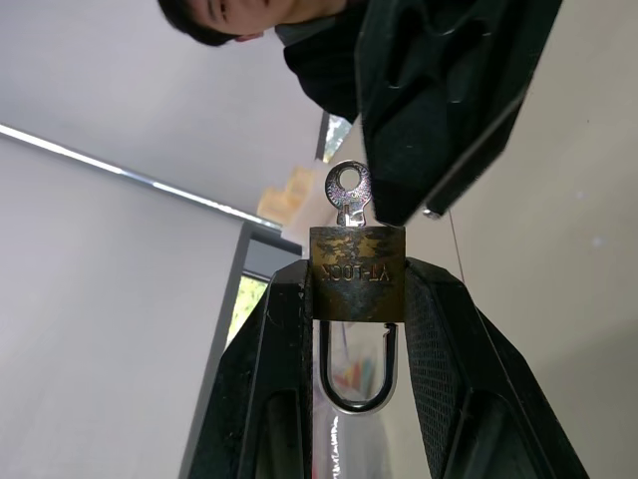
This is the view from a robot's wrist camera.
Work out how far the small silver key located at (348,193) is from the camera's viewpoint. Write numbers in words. One hundred two millimetres.
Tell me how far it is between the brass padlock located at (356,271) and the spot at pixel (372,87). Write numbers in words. Forty-two millimetres.
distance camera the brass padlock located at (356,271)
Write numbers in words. Ninety-three millimetres.
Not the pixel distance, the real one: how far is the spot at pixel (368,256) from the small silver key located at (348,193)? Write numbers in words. Nineteen millimetres.
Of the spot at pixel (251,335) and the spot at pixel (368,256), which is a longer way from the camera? The spot at pixel (368,256).
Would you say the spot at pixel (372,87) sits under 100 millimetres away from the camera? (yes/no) Yes.
